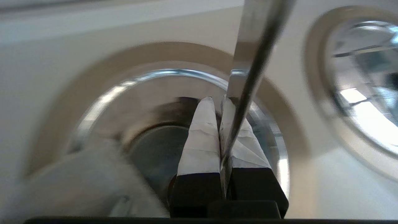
| depth to point 156,137 (millimetres) | 244 |
| range to point 120,87 (millimetres) | 249 |
| point 262,96–point 199,72 distance (millimetres) | 92 |
| true distance point 156,137 to point 150,148 (millimetres) | 15 |
| point 199,72 depth (from camera) (millimetres) | 272 |
| camera range to point 150,148 (millimetres) | 238 |
| point 181,71 ↔ point 120,87 distance (millimetres) | 79 |
| sensor-to-point 262,96 distance (millimetres) | 278 |
